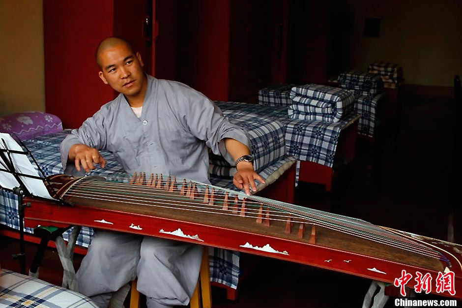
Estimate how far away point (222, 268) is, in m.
2.543
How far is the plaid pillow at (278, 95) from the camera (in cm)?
557.8
